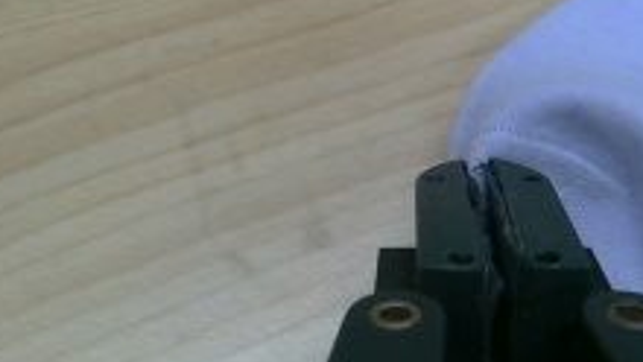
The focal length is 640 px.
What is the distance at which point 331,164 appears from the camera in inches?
5.44

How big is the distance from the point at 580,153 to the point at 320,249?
0.181 ft

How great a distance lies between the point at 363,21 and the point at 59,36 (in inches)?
2.80

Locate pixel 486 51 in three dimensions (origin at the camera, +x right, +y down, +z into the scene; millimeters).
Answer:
(39, -31, 145)

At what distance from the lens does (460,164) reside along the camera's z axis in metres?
0.105

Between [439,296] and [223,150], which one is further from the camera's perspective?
[223,150]

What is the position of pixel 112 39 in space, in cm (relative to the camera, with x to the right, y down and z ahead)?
(-4.8, -3.3, 15.6)

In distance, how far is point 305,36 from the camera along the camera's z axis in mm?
151

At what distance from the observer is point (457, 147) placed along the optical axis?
12.8 centimetres

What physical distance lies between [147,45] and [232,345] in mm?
73

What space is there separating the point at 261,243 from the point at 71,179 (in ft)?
0.144

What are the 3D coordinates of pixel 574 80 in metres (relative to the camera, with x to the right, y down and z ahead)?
(0.050, -0.020, 0.121)

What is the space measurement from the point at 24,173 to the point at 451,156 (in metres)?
0.091

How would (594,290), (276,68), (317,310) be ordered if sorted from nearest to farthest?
(594,290) < (317,310) < (276,68)

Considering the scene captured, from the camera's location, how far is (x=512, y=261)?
76 millimetres

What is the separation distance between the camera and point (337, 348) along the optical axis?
6.7 cm

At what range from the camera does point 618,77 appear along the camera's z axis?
12.2 cm

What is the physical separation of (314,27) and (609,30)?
0.068 m

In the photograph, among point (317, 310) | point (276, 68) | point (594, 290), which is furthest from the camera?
point (276, 68)

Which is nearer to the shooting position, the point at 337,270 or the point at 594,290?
the point at 594,290

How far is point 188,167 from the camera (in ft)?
0.464

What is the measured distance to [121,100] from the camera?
150 millimetres

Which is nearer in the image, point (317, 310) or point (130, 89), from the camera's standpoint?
point (317, 310)
